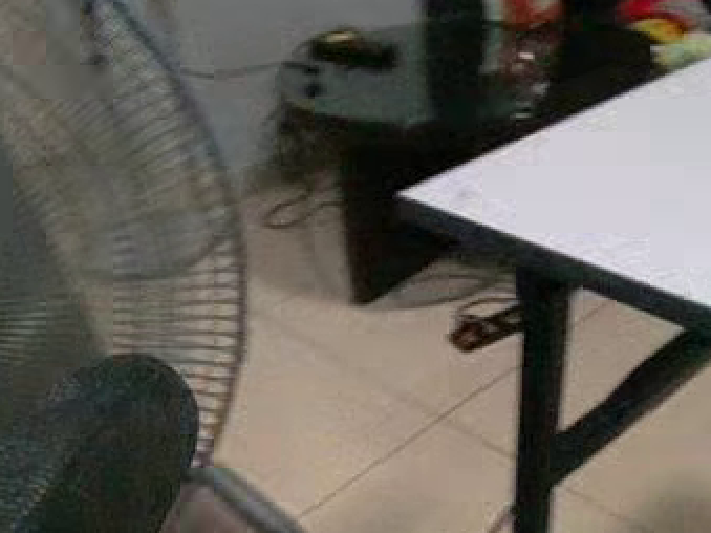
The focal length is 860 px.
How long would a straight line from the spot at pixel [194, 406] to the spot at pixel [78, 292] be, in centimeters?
38.5 cm.
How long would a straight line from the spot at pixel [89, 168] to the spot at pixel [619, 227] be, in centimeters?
28.9 cm.
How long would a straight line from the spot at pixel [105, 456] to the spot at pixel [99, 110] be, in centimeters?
41.5 cm.
